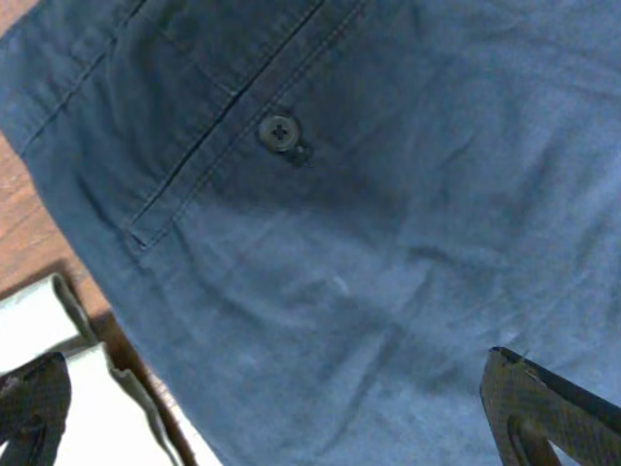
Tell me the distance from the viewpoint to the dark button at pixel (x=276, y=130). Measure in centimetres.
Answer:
Roughly 16.4 centimetres.
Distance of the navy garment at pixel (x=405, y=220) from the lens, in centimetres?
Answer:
Approximately 16.5 centimetres.
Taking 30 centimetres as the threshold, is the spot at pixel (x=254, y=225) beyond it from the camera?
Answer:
Nope.
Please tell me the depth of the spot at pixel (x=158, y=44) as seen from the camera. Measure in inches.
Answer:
It's 6.4 inches away.
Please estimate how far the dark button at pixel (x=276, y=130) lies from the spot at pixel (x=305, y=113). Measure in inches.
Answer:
Straight line: 0.5 inches.
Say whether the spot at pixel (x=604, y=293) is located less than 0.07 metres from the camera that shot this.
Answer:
Nope.
